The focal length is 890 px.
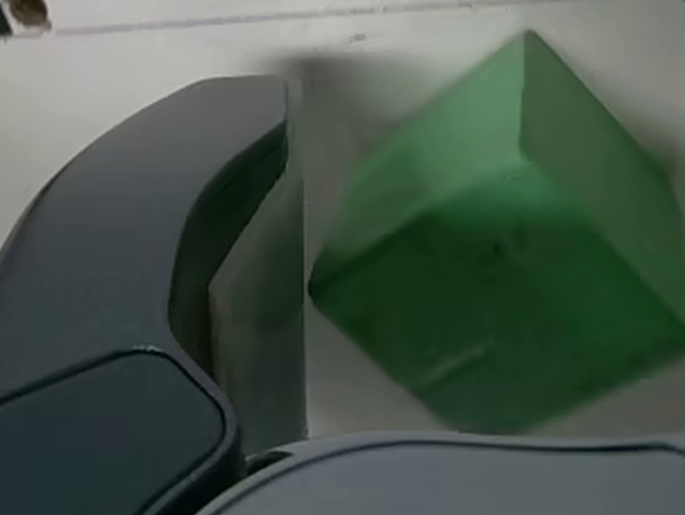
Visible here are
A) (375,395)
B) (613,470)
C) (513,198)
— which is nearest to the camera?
(613,470)

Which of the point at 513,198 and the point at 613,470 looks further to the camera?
the point at 513,198

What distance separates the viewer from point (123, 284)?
82 mm

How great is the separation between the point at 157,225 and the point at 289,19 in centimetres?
6.6

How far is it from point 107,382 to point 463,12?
0.290 feet

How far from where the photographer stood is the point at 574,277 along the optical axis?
110 millimetres

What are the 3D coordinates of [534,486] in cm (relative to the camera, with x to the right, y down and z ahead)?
(1.3, 1.5, 6.3)

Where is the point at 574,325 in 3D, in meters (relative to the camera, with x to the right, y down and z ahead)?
(0.029, 0.008, 0.113)

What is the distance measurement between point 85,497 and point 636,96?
0.108 m

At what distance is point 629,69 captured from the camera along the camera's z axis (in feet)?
0.451

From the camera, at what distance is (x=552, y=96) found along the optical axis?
123 mm

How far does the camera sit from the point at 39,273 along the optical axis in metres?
0.084

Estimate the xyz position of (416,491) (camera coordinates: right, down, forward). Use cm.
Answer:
(0.5, 1.6, 6.2)

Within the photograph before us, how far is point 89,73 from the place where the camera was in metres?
0.156

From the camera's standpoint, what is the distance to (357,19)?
0.140 m

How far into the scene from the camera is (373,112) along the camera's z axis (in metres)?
0.150

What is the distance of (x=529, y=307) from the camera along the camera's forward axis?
11.3 cm

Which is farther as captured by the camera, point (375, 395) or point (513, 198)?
point (375, 395)

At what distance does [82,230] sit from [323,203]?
0.076 metres

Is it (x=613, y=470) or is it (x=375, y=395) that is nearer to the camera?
(x=613, y=470)

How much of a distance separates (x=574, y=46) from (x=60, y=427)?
0.327 feet

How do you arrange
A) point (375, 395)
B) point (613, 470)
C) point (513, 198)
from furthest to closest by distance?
point (375, 395) > point (513, 198) > point (613, 470)
